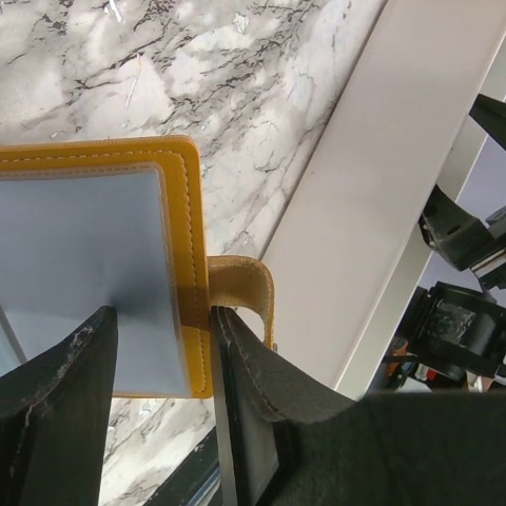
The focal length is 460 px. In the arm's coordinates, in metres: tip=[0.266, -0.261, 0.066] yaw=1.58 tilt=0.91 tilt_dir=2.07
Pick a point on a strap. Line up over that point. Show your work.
Strap: at (240, 281)
Where the gripper would land: (165, 315)
Error right in the picture ≈ 0.017 m
Error up in the picture ≈ 0.012 m
Picture right, in the arm's axes = (cos(yaw), sin(yaw)) = (cos(1.58), sin(1.58)) = (-0.009, 1.000)
Picture up, in the arm's axes = (-sin(yaw), cos(yaw)) = (-1.000, -0.009)
Move = error right × picture right + error up × picture up = 0.017 × (-0.009, 1.000) + 0.012 × (-1.000, -0.009) = (-0.012, 0.017) m
Target = tip + move = (0.266, -0.261) + (-0.012, 0.017) = (0.254, -0.244) m
Length of the move = √((-0.012)² + 0.017²) = 0.021 m
Already lined up (within 0.02 m)? 0.021 ≥ 0.02, so no
